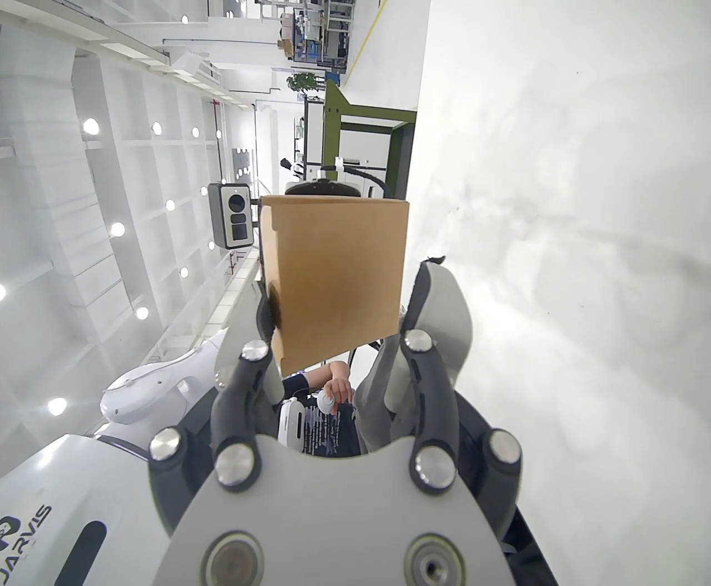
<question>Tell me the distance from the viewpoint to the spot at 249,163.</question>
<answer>Approximately 549.7 cm.</answer>
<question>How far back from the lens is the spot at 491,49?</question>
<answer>Approximately 28.7 cm.</answer>
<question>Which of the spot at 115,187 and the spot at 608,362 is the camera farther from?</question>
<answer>The spot at 115,187.</answer>
